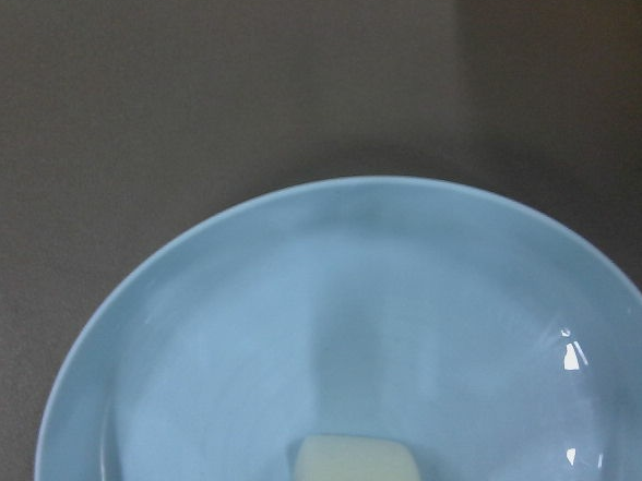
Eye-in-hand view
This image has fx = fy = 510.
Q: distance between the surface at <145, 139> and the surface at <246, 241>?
1.6 in
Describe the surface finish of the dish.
smooth and glossy
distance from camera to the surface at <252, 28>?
5.4 in
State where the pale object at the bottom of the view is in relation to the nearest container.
The pale object is in the light blue dish.
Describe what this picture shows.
A light blue dish holding a pale, rounded object sits on a dark greyish-brown surface.
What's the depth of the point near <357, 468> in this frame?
5.4 in
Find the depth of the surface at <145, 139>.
5.6 in
